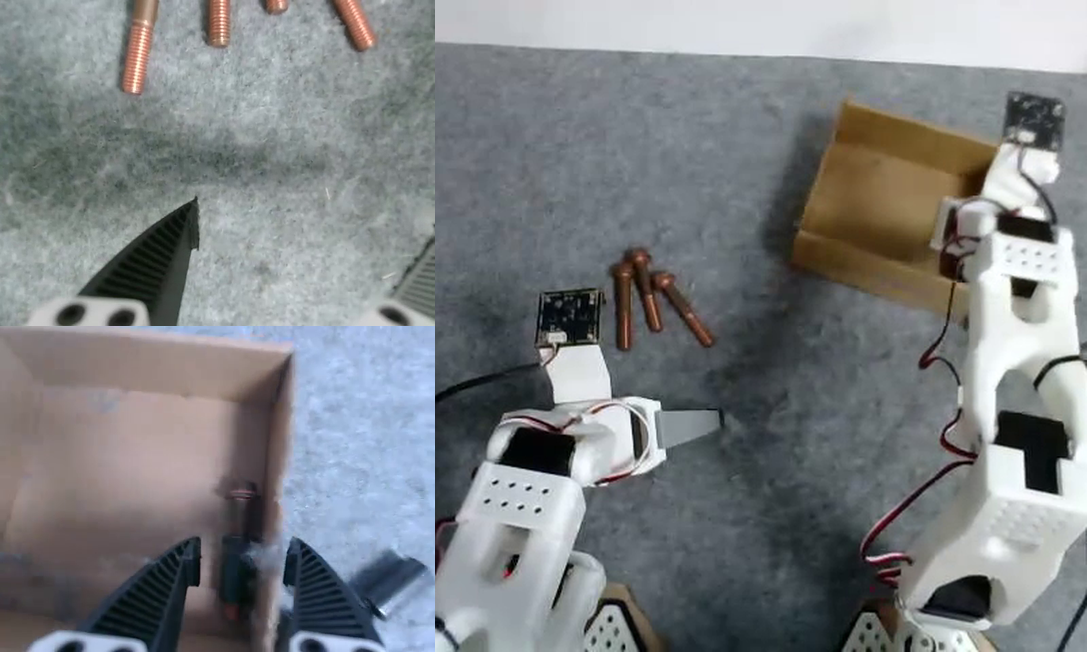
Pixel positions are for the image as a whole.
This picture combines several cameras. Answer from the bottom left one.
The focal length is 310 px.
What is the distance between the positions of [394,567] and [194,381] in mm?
156

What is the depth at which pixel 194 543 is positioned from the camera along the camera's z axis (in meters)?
0.119

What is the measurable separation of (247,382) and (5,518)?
159mm

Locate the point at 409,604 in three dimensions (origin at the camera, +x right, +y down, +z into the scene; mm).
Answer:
(101, 64, 169)

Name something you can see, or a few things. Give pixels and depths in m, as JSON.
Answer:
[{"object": "loose black sleeve", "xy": [389, 576], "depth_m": 0.166}]

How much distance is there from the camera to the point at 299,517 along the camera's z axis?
181 mm

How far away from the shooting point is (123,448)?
191 millimetres

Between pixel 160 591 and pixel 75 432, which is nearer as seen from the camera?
pixel 160 591

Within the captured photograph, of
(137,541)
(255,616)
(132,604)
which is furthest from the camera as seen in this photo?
(137,541)

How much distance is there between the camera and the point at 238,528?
171 millimetres

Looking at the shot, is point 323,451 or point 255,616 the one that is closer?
point 255,616

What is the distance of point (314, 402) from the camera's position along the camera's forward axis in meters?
0.196

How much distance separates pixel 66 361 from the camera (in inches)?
6.89

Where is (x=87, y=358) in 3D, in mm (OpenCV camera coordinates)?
(-76, -73, 170)

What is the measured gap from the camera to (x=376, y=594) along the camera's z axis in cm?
16.0

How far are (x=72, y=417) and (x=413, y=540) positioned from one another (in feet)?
0.715

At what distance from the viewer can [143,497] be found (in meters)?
0.184

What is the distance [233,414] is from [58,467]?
113 millimetres
